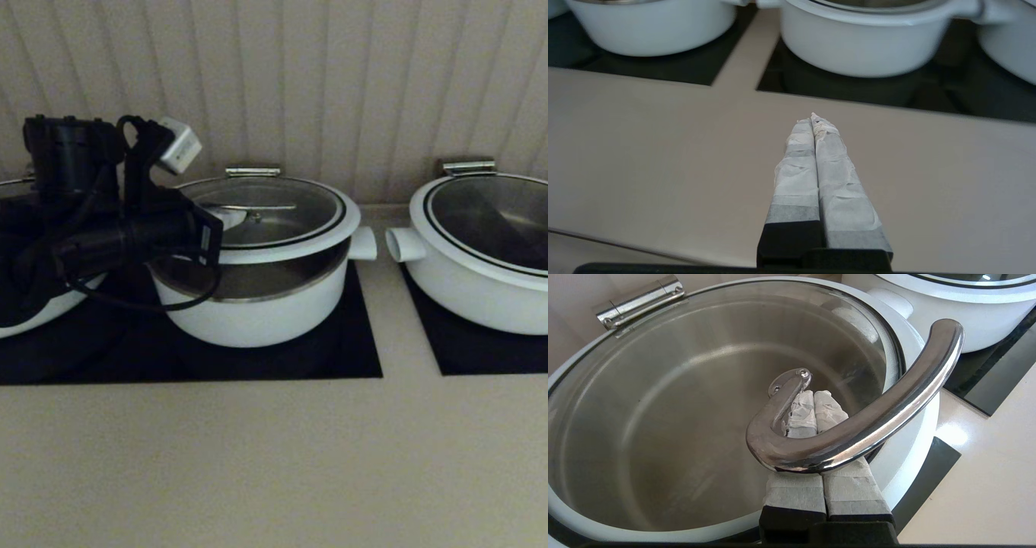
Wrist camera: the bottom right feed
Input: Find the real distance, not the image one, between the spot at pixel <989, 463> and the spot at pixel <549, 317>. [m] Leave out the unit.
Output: 0.587
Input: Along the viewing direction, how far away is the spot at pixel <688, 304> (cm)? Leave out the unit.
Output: 33.3
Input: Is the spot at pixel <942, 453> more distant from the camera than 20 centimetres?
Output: yes
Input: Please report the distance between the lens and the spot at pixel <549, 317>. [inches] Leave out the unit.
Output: 11.3
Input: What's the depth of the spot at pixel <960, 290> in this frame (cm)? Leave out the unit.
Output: 34.1
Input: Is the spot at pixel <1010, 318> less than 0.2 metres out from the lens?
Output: no
